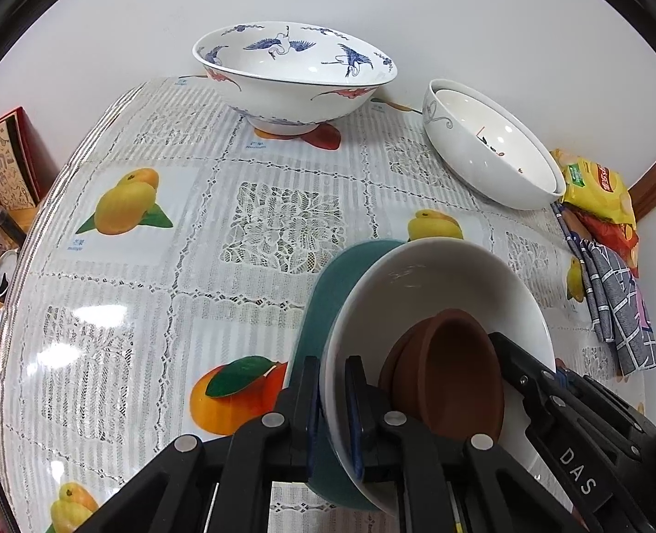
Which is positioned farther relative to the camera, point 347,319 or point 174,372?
point 174,372

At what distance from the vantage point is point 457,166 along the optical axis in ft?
0.791

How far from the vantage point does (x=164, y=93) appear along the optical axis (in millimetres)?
247

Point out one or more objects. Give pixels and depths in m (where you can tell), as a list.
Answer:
- grey checked cloth (621, 305)
- blue crane-pattern bowl (294, 75)
- teal plate (331, 291): 0.130 m
- plain white bowl (428, 286): 0.129 m
- yellow snack bag (598, 190)

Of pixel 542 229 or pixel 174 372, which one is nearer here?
pixel 174 372

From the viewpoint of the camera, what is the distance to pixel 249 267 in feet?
0.563

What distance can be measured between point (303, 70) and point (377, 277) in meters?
0.277

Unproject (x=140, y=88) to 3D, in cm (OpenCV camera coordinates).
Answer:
(-23.7, -23.6, 24.8)

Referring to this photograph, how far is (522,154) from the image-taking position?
293 millimetres

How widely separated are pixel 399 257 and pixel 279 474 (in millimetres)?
88

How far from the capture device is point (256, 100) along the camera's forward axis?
0.175m

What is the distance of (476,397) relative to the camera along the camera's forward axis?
110mm

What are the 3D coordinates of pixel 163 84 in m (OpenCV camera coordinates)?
(-0.204, -0.234, 0.256)

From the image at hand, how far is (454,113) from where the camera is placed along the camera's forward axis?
298mm

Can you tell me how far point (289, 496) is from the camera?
0.114 metres

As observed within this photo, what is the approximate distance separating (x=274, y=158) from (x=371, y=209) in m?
0.091

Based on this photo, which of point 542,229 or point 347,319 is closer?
point 347,319

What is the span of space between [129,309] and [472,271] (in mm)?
193
